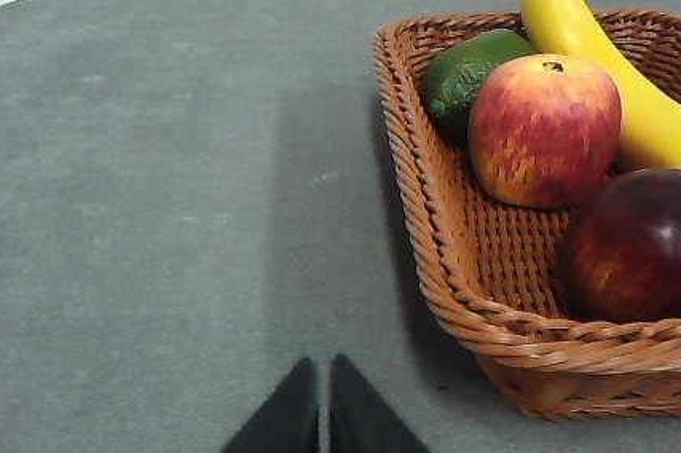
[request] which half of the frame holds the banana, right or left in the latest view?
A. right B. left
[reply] A
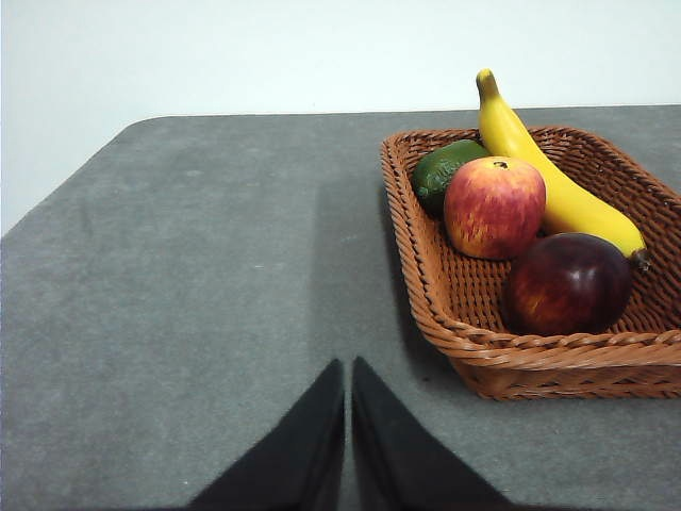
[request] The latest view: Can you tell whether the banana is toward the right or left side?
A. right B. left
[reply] A
